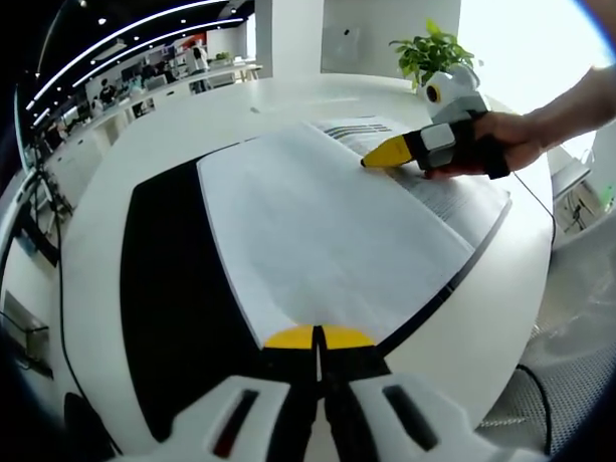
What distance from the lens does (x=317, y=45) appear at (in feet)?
6.773

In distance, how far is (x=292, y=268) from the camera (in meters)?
0.151

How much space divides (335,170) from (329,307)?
0.151 m

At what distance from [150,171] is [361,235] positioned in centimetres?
32.9

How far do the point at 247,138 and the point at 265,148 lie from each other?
0.209ft

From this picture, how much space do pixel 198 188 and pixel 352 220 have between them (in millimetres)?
177

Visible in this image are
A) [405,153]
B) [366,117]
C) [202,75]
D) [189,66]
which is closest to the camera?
[405,153]

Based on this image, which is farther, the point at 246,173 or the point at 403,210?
the point at 246,173

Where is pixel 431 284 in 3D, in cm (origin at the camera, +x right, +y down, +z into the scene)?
(9.2, 4.1, 13.6)

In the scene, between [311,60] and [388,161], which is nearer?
[388,161]

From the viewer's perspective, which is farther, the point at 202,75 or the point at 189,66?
the point at 189,66

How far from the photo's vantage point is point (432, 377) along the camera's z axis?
3.72 inches

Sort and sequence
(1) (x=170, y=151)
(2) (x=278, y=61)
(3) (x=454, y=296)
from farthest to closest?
(2) (x=278, y=61) → (1) (x=170, y=151) → (3) (x=454, y=296)

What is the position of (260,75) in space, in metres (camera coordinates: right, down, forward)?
(-0.688, -2.168, 2.338)

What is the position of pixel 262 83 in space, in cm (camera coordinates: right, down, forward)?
(-19.2, -60.2, 70.4)

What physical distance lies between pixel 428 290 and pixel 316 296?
0.272 ft

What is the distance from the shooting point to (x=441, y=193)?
0.200m

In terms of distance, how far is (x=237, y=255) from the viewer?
159 mm

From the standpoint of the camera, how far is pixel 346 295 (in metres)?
0.136

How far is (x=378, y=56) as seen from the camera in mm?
2017

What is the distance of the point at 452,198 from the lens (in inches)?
7.65

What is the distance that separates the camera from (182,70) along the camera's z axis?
2.687 metres

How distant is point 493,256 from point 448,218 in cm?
6.8
